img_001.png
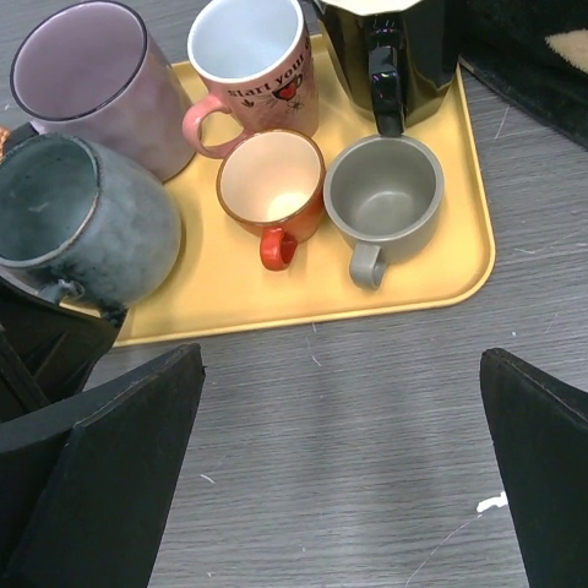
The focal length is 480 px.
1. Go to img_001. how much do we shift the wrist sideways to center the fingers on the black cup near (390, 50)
right by 2.3 centimeters
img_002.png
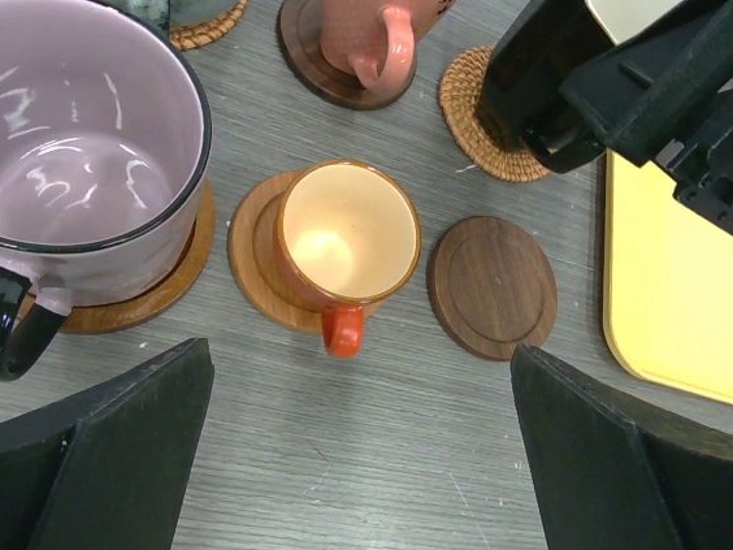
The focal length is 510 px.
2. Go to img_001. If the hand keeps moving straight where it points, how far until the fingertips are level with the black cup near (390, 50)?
16.0 centimeters
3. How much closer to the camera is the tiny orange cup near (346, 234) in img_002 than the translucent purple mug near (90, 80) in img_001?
10.7 centimeters
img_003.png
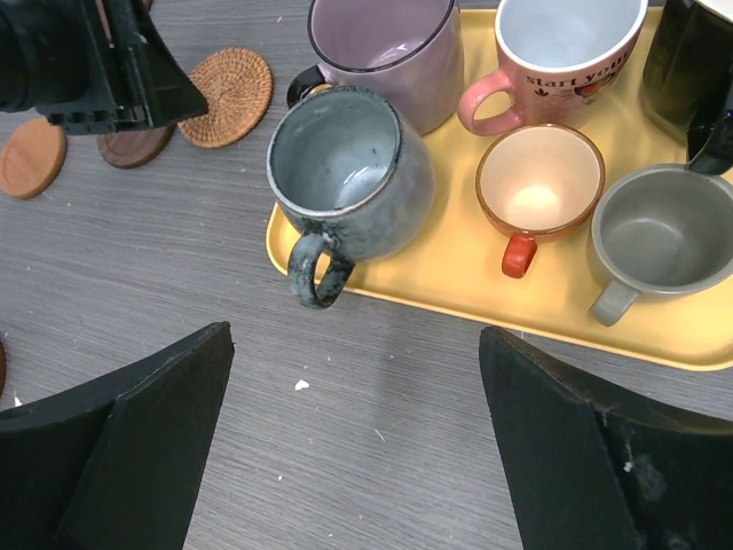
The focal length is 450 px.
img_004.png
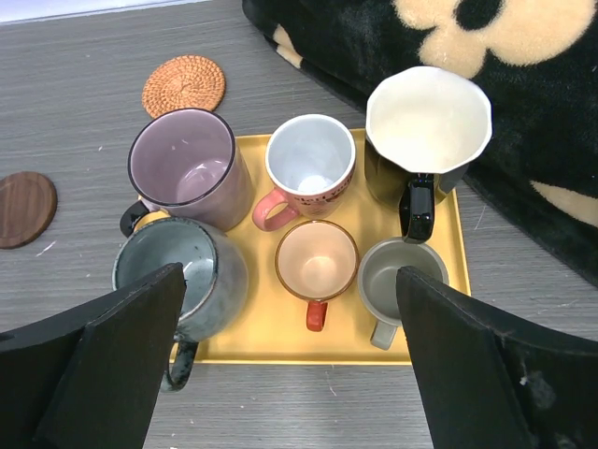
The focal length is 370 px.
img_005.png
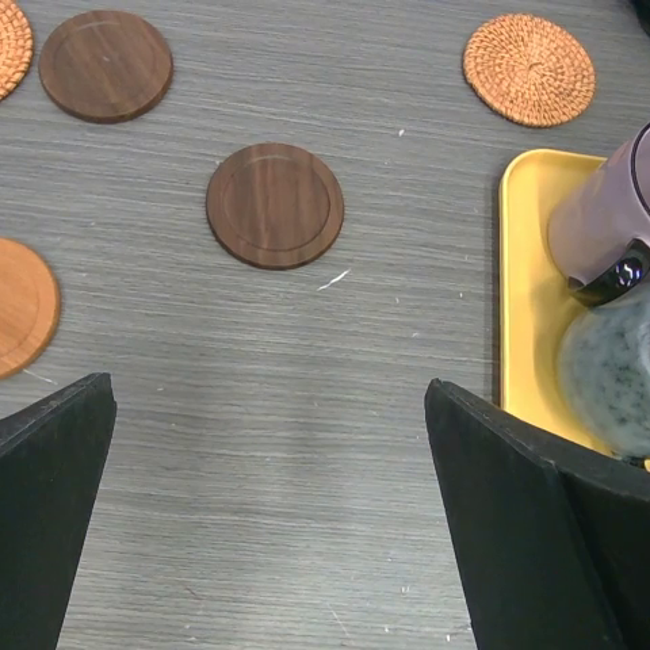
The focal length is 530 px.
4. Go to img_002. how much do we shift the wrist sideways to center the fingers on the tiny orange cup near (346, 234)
left by 0.7 centimeters
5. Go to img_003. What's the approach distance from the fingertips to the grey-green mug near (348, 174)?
18.5 centimeters
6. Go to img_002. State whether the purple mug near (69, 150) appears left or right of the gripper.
left
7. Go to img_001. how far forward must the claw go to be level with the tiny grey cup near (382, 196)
16.7 centimeters
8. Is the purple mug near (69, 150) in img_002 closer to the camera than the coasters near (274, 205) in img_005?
yep
